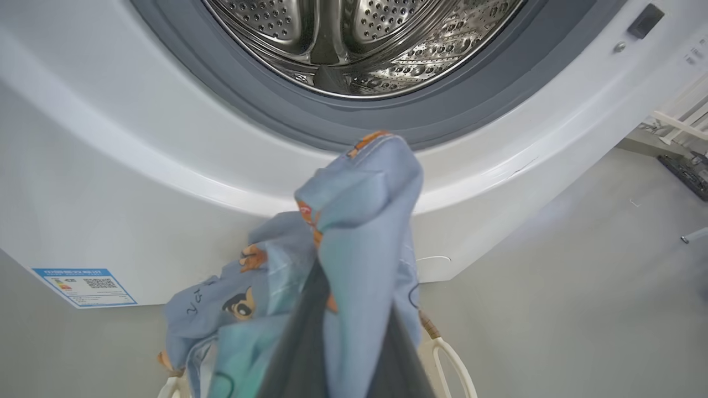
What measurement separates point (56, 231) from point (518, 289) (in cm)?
69.8

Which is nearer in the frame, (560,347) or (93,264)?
(93,264)

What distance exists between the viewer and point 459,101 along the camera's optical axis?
0.232 metres

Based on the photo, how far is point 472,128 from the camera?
0.759ft

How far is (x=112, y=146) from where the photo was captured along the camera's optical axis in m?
0.154

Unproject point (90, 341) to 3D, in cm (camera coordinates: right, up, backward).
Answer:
(-31.3, -18.1, -30.6)

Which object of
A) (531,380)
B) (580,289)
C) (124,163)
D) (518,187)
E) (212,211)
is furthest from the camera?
(580,289)

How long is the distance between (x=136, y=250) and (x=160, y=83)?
0.524 ft

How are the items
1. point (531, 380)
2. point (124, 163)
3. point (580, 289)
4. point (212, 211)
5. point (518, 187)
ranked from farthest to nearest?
point (580, 289) → point (531, 380) → point (518, 187) → point (212, 211) → point (124, 163)

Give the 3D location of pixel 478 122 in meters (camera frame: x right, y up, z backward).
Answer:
(0.107, 0.058, -0.225)

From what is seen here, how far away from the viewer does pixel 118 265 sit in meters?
0.239

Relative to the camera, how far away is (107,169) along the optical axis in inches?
6.28

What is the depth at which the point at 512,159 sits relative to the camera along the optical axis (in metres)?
0.266

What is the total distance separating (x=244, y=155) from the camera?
201mm

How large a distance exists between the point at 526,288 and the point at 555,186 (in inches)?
13.86

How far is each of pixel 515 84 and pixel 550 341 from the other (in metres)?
0.533

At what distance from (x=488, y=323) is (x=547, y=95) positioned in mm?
423

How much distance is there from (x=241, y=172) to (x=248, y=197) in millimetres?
25

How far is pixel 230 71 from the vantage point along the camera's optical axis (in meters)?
0.155

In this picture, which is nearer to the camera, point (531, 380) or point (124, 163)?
point (124, 163)

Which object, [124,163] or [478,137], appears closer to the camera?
[124,163]

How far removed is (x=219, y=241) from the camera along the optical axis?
0.821ft

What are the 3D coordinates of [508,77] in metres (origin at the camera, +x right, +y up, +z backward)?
(0.128, 0.094, -0.217)
